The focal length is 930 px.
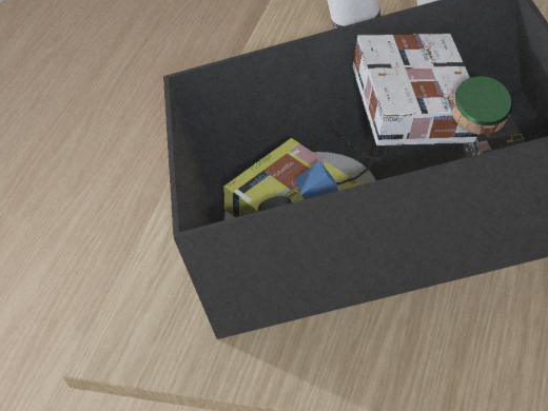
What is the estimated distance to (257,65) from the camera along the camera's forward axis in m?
1.548

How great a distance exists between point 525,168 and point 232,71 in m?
0.534

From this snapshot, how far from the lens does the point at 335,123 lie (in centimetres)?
164.8

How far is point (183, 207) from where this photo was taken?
1.351 m

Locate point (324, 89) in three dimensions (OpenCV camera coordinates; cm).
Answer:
(8.6, -20.0, 159.6)

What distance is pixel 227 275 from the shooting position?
1308mm

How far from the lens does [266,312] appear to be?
1368 mm

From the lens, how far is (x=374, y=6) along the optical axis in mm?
1638

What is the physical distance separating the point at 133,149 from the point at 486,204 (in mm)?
1827

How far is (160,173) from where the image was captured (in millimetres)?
2818

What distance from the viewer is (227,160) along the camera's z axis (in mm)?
1672

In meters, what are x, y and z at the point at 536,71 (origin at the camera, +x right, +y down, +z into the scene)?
(0.425, -0.217, 1.511)

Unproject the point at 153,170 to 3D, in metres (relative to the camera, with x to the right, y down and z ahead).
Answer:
(-0.370, -0.108, 2.838)

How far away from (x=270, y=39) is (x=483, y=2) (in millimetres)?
563

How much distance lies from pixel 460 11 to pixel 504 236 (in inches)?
16.40

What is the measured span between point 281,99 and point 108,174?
1.385 m

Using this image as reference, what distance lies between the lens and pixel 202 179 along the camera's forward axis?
1.643 meters
